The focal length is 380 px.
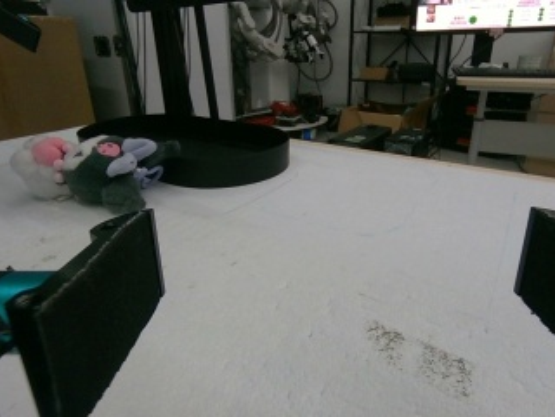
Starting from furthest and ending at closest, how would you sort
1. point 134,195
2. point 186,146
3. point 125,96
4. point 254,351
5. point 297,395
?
point 125,96
point 186,146
point 134,195
point 254,351
point 297,395

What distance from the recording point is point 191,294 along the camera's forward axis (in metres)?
0.220

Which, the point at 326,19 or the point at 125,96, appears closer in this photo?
the point at 125,96

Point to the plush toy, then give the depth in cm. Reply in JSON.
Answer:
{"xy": [92, 169], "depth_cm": 31.6}

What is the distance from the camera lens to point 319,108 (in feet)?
11.486

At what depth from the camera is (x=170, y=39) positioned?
1.507 meters

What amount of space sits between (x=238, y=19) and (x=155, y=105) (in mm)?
1450

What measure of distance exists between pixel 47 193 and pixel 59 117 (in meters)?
1.889

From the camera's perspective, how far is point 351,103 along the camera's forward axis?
3498 mm

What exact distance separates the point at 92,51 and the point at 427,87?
238.7 centimetres

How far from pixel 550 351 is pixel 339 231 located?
148mm

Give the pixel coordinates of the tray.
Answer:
(228,152)

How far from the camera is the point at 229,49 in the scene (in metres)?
2.682

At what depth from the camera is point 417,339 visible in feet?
0.585

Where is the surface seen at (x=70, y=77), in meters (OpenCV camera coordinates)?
(-1.044, -0.663, 1.952)

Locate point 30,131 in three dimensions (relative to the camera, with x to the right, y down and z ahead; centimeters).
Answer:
(-117.7, -37.0, 185.6)

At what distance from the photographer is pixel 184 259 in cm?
25.5

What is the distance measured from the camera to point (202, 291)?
222mm

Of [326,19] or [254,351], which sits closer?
[254,351]
